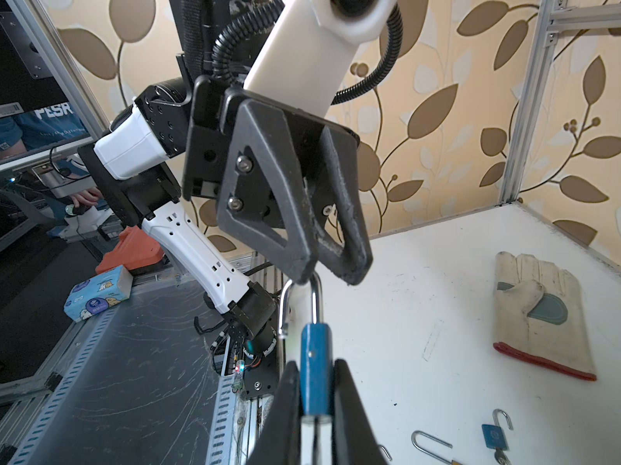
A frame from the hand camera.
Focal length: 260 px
Input: The spot at pixel <254, 326> closer than the spot at pixel <409, 278>?
Output: yes
Input: is the spot at pixel <44, 177> closer than 40 cm to the camera
Output: no
Input: The spot at pixel <302, 424> is how far from the camera in cm?
Output: 7.5
Input: camera-to-spot at pixel <250, 354> minus camera-to-spot at pixel <199, 194> in cm?
Output: 36.7
